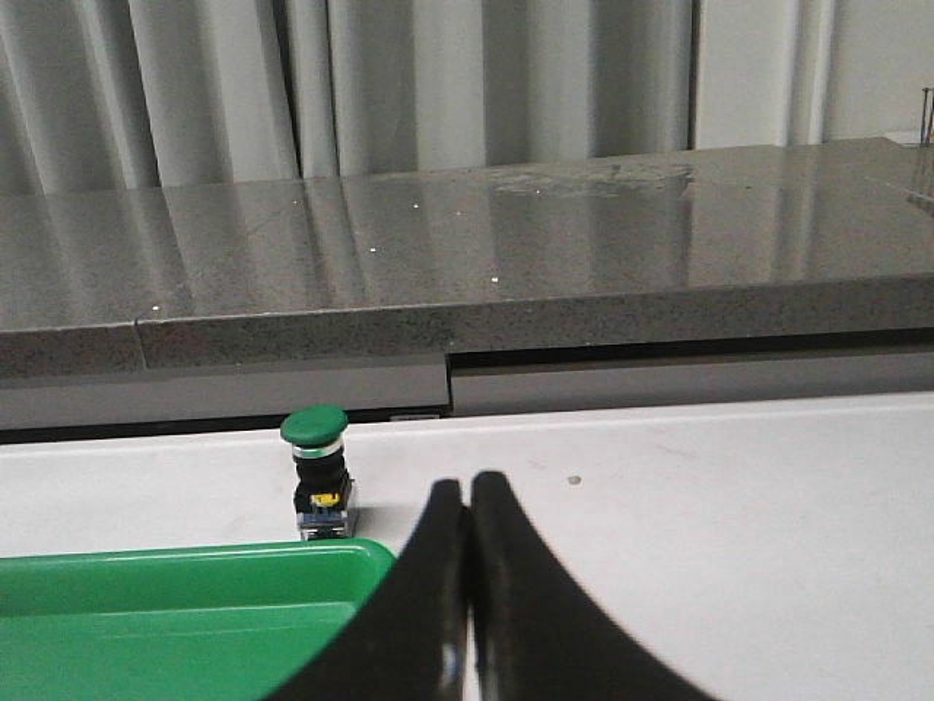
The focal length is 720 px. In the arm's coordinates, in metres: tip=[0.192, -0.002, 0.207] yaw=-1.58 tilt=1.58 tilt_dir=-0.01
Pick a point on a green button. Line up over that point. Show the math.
Green button: at (318, 424)
Spot straight below the gripper: below the picture
Error right in the picture ≈ -0.098 m
Error up in the picture ≈ 0.271 m
Picture right, in the arm's axes = (cos(yaw), sin(yaw)) = (cos(-1.58), sin(-1.58)) = (-0.009, -1.000)
Picture up, in the arm's axes = (-sin(yaw), cos(yaw)) = (1.000, -0.009)
Move = error right · picture right + error up · picture up = -0.098 · (-0.009, -1.000) + 0.271 · (1.000, -0.009) = (0.272, 0.096) m
New position = tip + move = (0.192, -0.002) + (0.272, 0.096) = (0.464, 0.094) m
Length of the move = √(0.272² + 0.096²) = 0.288 m
Lined up before moving (within 0.02 m)? 0.288 ≥ 0.02, so no
